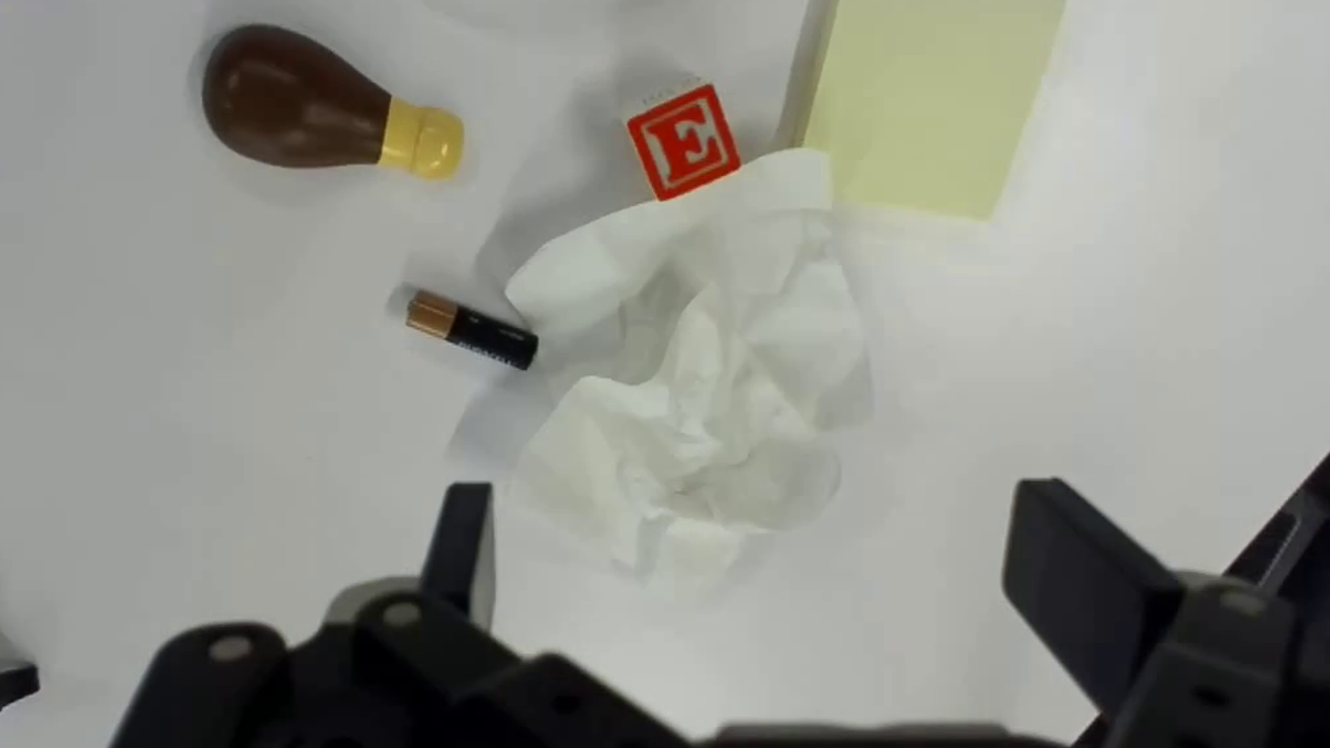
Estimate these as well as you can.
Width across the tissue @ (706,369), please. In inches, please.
4.9in

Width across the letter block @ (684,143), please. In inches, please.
1.2in

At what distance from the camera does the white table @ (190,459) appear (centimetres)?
37.1cm

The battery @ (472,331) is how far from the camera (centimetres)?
34.3cm

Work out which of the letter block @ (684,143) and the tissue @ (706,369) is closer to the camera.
The letter block

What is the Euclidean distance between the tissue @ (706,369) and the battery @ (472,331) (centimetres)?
9.0cm

